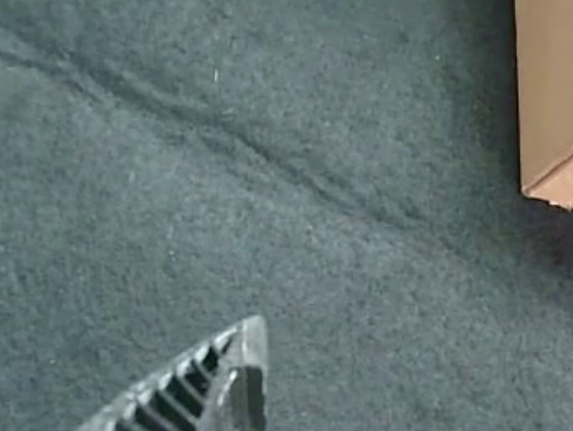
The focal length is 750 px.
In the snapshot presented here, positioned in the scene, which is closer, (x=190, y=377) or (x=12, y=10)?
(x=190, y=377)

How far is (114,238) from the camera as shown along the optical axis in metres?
0.178

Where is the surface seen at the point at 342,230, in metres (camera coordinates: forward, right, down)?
(0.191, 0.014, 0.004)

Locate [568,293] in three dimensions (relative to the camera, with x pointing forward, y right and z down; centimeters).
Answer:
(20.9, 8.0, 2.2)

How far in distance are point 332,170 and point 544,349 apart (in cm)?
7.5

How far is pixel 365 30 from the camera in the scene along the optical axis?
22.0 centimetres

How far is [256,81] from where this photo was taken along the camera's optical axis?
20.2 cm

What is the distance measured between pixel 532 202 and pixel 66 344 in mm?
135

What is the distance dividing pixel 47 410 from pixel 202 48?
98 mm

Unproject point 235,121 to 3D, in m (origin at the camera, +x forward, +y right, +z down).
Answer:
(0.195, -0.013, -0.024)

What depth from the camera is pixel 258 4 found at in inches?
8.34

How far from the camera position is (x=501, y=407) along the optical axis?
7.27 inches

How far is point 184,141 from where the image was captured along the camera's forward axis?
189mm

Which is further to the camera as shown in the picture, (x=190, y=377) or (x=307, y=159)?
(x=307, y=159)

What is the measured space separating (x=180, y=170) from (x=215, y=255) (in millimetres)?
23

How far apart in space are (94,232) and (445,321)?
0.292 feet

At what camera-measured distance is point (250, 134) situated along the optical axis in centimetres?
19.5

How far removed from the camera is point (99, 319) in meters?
0.170

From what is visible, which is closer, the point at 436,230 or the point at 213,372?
the point at 213,372

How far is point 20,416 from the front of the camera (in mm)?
159
